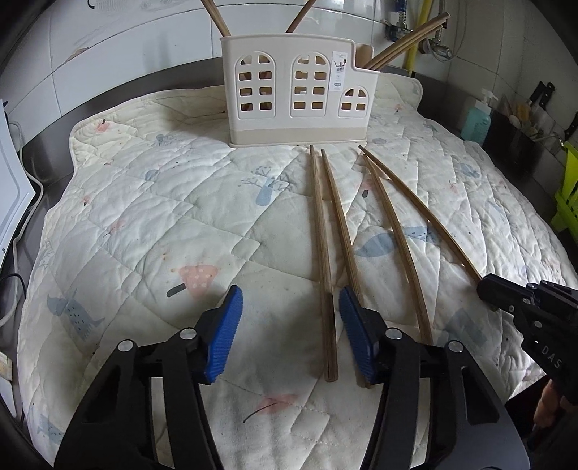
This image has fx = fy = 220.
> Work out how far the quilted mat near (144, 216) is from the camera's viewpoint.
173 millimeters
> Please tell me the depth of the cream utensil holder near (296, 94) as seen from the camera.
219 millimeters
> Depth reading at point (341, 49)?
180 millimeters
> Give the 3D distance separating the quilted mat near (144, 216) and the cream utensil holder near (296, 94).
207 millimeters
